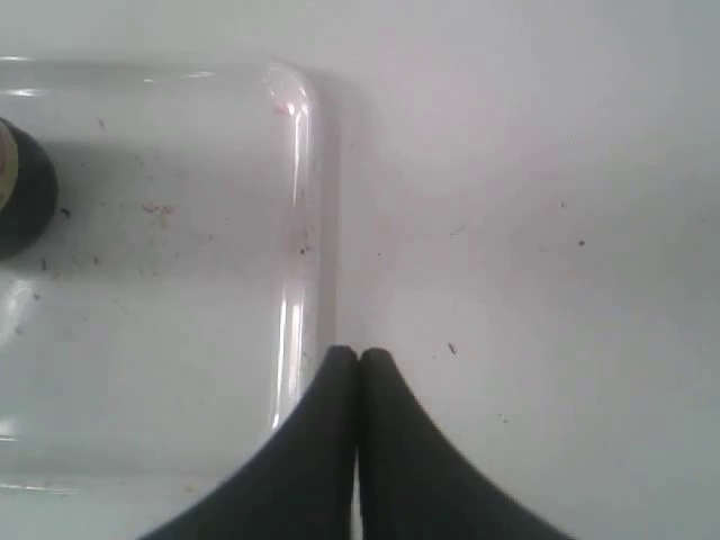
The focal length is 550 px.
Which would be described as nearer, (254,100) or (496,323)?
(496,323)

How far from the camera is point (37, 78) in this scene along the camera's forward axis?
0.274 metres

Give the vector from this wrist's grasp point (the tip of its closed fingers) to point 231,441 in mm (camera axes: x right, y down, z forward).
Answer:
(-54, 51, 117)

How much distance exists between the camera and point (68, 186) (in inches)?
10.33

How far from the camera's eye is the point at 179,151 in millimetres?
265

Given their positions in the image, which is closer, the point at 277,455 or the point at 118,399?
the point at 277,455

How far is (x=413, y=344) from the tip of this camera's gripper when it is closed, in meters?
0.128

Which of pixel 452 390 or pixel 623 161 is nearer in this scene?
pixel 452 390

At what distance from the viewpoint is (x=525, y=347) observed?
244mm

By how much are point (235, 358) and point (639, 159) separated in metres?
0.207

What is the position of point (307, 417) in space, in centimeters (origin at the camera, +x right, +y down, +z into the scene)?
(-0.8, 2.7, 8.7)

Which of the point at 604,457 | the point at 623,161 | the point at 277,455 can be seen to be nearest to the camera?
the point at 277,455

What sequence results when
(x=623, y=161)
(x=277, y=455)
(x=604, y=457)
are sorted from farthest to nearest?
(x=623, y=161) > (x=604, y=457) > (x=277, y=455)

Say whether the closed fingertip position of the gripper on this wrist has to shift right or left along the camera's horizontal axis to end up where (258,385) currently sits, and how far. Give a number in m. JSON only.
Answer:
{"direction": "left", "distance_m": 0.043}

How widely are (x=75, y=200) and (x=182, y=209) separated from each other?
50mm

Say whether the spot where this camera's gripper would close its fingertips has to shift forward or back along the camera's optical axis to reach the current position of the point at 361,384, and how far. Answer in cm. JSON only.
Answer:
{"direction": "back", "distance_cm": 2.1}

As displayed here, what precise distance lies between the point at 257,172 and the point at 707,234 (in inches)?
8.18

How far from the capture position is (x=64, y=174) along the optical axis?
26.4 centimetres

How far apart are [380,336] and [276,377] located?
0.161 ft

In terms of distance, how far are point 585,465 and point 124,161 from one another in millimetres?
246

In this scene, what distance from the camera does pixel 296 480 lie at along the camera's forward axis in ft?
0.229

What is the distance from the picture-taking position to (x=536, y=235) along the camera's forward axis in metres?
0.254

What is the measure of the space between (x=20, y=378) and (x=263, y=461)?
0.715 feet

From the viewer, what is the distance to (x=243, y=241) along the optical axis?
0.838 ft

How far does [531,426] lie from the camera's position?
0.777 ft

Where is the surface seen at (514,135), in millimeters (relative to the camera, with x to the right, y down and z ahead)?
(74, -53, 265)

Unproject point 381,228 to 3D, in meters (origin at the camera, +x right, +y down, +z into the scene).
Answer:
(0.011, -0.008, 0.257)
